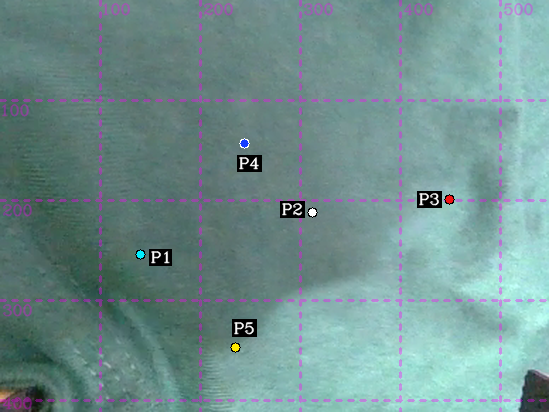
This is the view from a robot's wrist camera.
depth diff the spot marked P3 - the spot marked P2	2.0 cm
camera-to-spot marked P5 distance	10.7 cm
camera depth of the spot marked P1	9.7 cm
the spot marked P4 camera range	10.8 cm
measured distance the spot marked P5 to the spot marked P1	2.6 cm
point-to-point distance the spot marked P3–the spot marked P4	5.8 cm
